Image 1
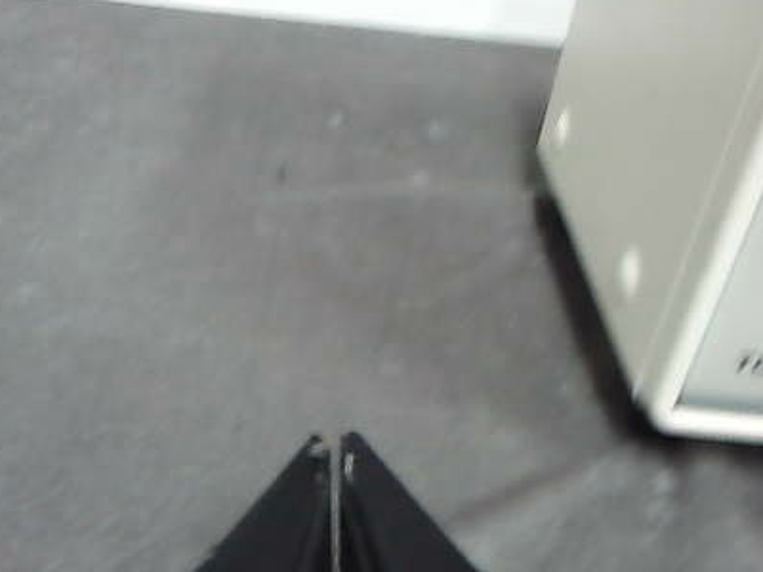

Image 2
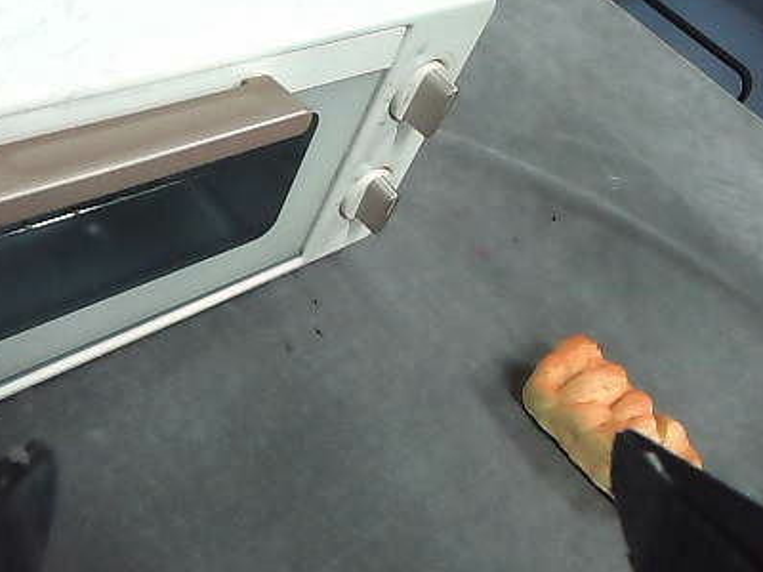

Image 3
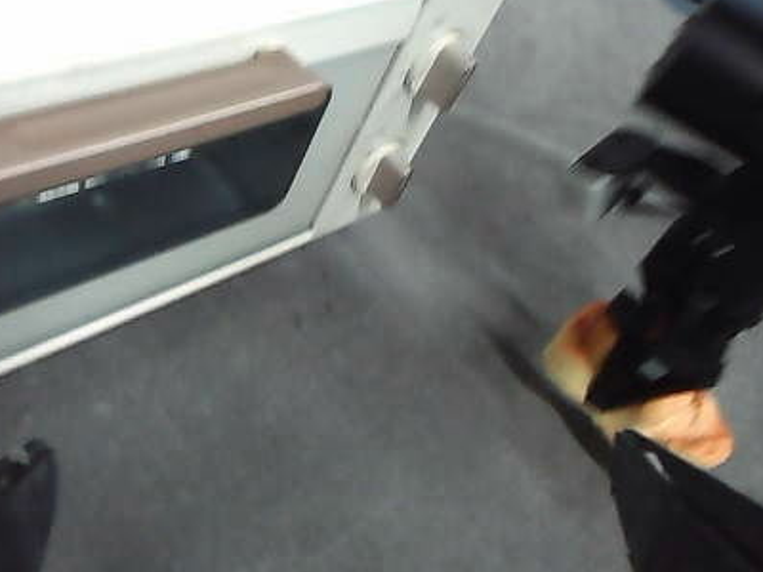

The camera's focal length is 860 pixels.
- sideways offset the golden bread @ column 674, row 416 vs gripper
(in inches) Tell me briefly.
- I'd say 6.9 in to the right.
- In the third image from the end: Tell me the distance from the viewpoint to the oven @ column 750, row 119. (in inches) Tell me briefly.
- The oven @ column 750, row 119 sits about 9.1 in away.
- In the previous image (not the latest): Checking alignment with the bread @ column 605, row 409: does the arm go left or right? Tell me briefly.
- Right, I think.
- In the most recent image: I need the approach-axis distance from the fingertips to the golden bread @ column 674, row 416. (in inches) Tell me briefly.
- About 11.4 in along the axis.
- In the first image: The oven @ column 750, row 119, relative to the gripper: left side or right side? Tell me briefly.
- For the oven @ column 750, row 119, it's right.
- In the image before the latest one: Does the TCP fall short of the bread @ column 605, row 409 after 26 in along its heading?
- no
